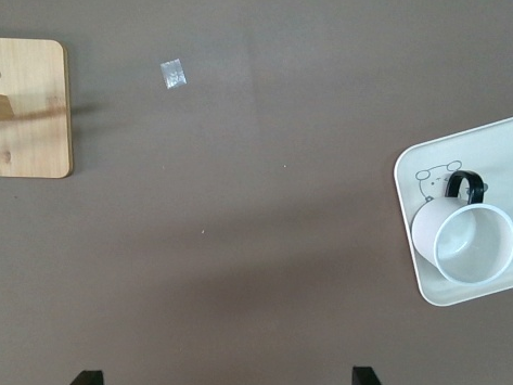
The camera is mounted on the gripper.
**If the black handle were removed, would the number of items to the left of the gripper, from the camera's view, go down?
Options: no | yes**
no

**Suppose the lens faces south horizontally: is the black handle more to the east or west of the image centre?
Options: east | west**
west

